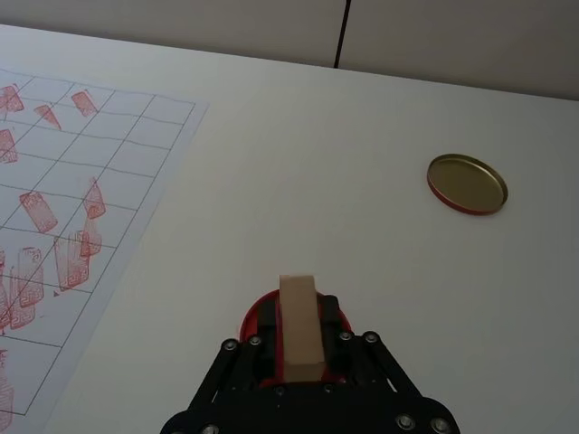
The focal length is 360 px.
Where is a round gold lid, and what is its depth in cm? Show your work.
Location: (468, 183)
Opposite edges: (429, 165), (504, 203)
Apparent size = sqrt((504 - 429)^2 + (203 - 165)^2) = 84 px
Physical size: about 6.7 cm
Depth = focal length * physical size / apparent size = 360 * 6.7 / 84 = 28.7 cm
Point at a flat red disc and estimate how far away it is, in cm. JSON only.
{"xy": [248, 316], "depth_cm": 21.1}
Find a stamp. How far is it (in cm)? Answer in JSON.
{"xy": [297, 298], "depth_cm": 17.0}
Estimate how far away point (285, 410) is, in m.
0.10
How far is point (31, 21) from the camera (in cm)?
38.1
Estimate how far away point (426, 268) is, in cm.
25.1
